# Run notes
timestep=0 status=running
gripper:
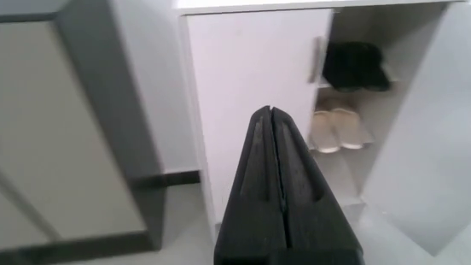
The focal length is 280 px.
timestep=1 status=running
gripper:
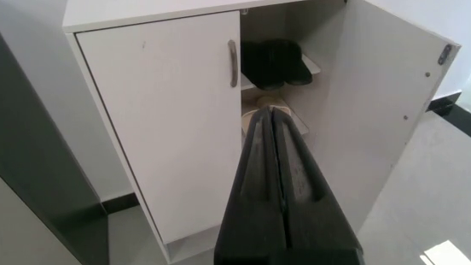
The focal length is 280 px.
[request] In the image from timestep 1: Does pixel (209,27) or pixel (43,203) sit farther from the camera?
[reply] Pixel (43,203) is farther.
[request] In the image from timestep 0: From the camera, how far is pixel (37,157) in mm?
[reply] Pixel (37,157) sits about 580 mm away.
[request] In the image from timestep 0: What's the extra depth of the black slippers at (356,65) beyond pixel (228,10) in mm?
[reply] That's about 229 mm.
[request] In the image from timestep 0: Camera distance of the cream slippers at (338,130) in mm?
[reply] Close to 792 mm.
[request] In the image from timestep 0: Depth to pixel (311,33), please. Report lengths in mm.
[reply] Around 464 mm.
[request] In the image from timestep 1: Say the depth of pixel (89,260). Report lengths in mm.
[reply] Somewhere near 752 mm.
